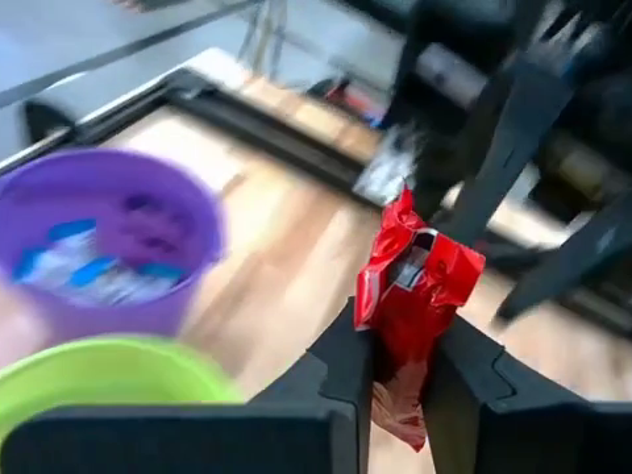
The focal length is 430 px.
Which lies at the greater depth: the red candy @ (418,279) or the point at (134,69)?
point at (134,69)

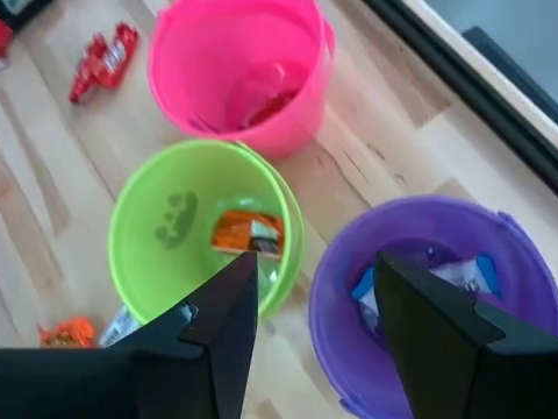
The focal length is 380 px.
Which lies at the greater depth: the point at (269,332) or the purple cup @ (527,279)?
point at (269,332)

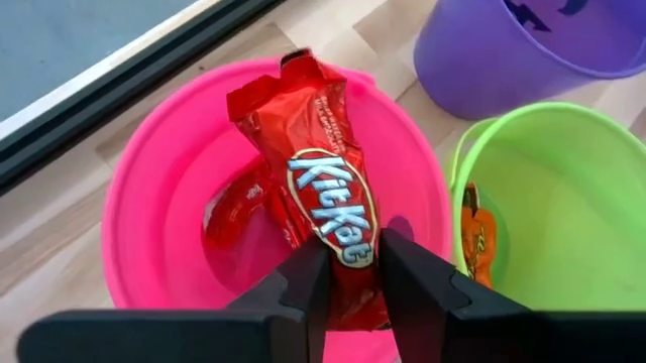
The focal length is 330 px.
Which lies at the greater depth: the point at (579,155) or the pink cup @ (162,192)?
point at (579,155)

